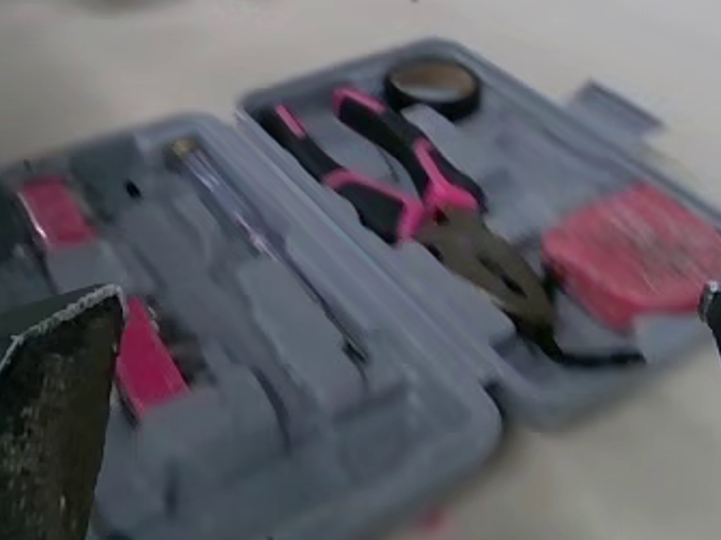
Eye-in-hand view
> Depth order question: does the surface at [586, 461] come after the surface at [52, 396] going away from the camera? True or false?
true
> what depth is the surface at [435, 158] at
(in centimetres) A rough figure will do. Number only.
33
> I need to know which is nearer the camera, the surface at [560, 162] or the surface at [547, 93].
surface at [560, 162]
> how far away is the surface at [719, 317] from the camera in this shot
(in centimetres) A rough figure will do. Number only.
10
